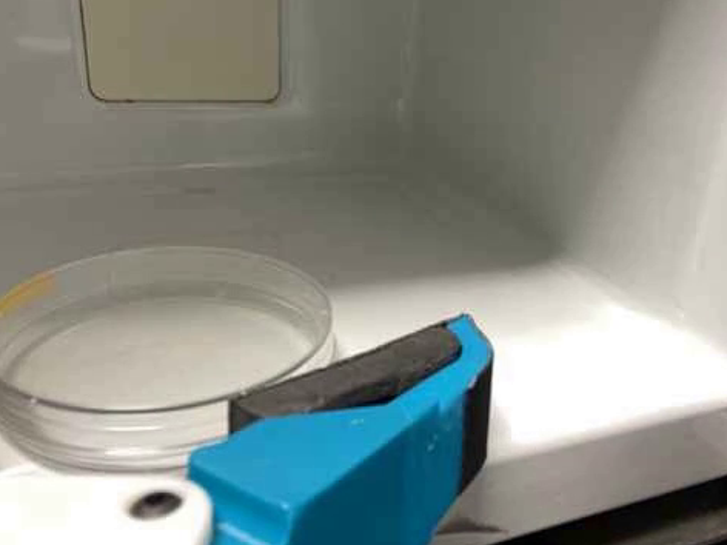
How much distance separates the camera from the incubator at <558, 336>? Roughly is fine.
0.25 m.

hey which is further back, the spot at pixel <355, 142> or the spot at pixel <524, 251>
The spot at pixel <355, 142>.

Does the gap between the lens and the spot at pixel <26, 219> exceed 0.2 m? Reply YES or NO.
YES.

